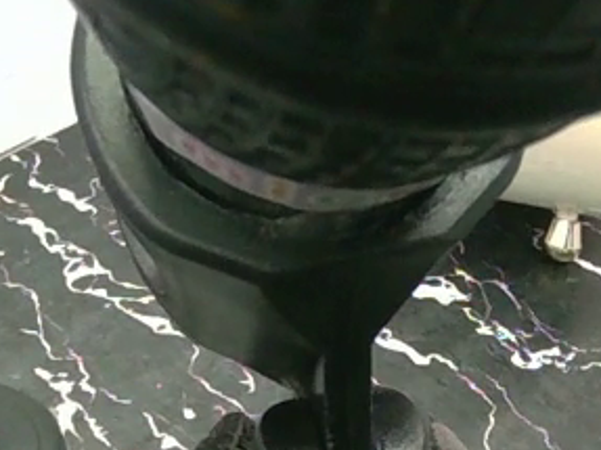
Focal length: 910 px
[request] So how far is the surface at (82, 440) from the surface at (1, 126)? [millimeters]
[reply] 276 millimeters
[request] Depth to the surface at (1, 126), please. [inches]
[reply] 25.8 inches
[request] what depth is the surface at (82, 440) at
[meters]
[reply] 0.468 meters
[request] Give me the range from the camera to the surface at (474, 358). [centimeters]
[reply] 51.9 centimeters
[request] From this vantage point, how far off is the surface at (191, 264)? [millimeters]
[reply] 87 millimeters
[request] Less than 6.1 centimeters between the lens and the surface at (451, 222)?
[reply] No
